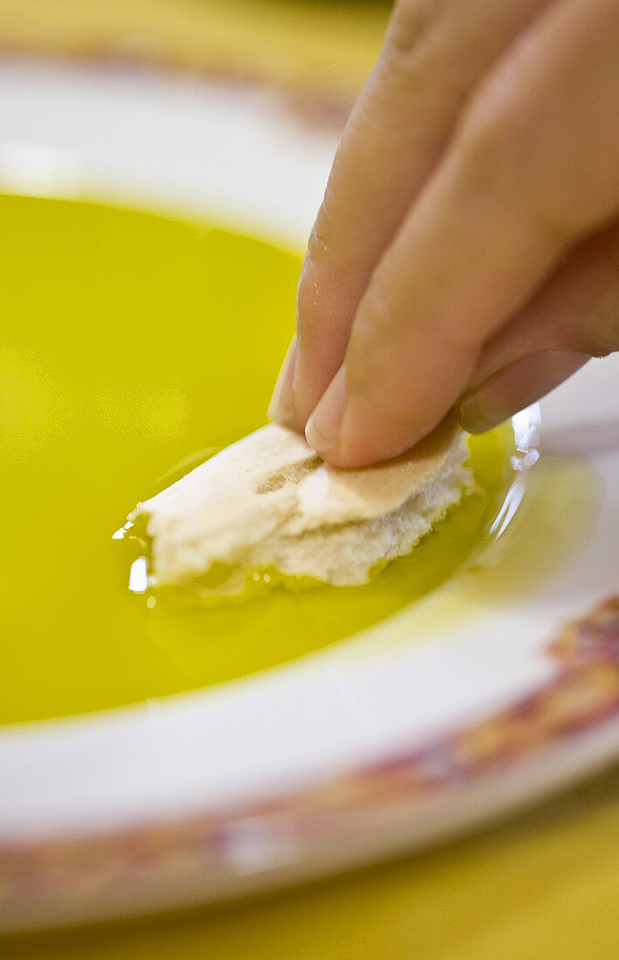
What's the span of the piece of white bread at column 299, row 510 along its longest direction?
Approximately 4.3 centimeters.

